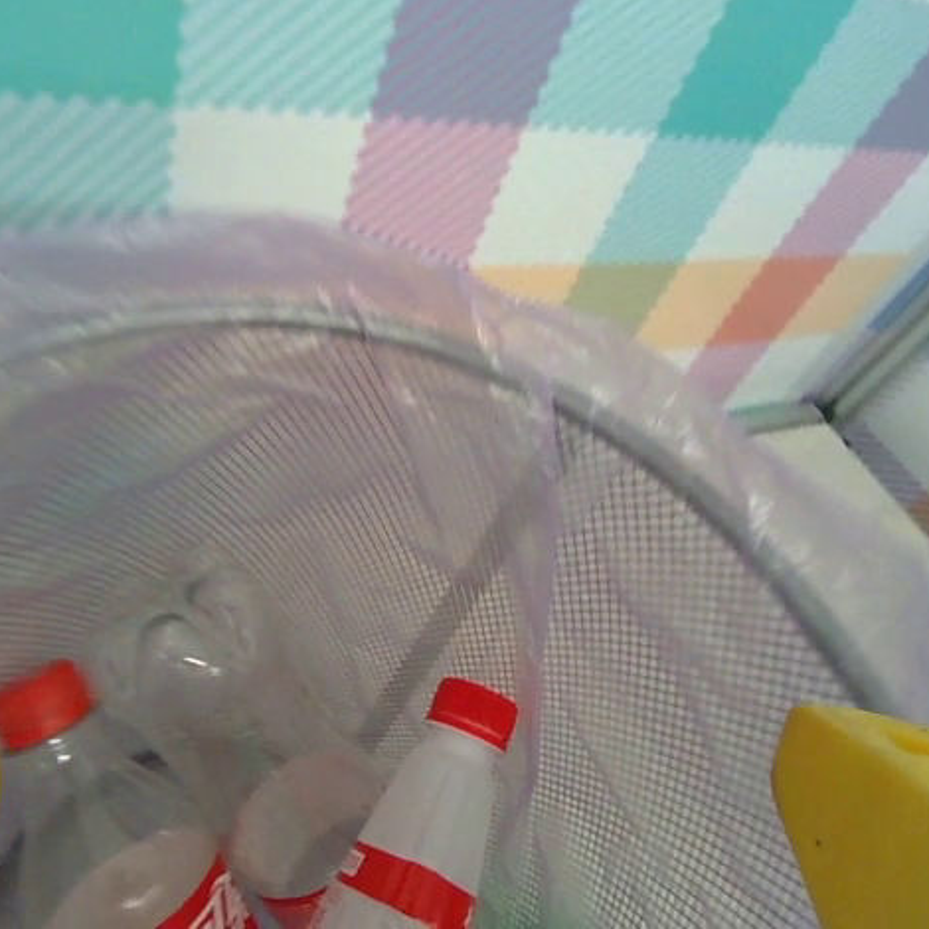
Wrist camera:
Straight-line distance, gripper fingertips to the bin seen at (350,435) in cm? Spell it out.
fourteen centimetres

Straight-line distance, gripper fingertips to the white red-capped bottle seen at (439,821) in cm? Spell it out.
eighteen centimetres

